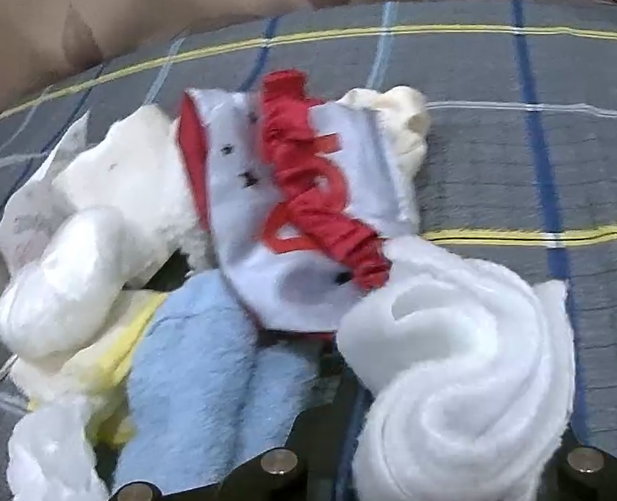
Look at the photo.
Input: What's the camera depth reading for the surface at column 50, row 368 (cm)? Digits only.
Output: 17.6
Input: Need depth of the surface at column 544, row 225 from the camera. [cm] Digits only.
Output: 19.6
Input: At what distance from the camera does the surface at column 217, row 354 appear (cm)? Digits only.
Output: 14.9
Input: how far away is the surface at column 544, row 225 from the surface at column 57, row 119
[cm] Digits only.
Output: 46.2
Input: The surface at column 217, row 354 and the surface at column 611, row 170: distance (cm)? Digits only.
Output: 20.4
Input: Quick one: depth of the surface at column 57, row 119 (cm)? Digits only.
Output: 44.3
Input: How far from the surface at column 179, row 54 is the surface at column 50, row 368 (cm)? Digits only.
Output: 33.6
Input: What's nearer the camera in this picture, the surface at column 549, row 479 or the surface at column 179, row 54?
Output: surface at column 549, row 479
